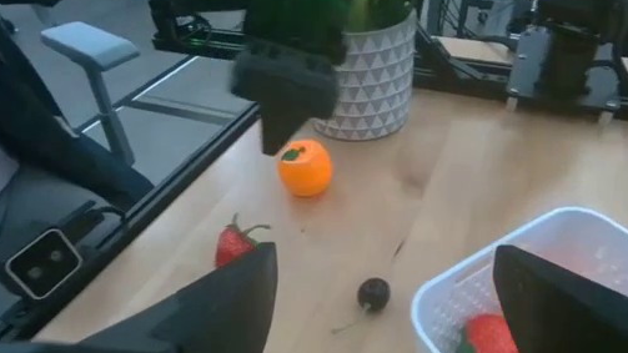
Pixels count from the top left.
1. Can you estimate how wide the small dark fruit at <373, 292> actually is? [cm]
~2.4cm.
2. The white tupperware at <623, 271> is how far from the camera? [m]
~0.250m.
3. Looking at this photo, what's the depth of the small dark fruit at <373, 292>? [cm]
~29.8cm.
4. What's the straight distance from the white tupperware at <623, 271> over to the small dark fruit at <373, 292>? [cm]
~16.2cm.
